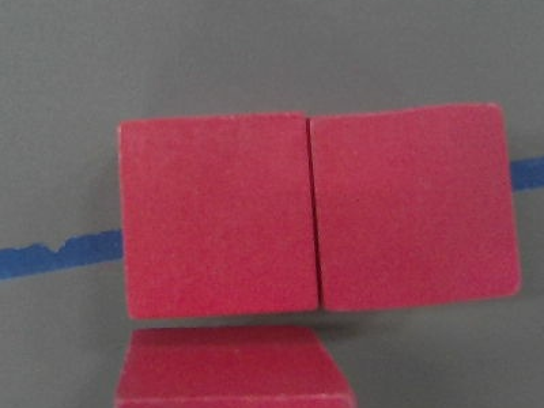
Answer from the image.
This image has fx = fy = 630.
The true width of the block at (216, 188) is 48 mm.
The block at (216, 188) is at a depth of 160 mm.
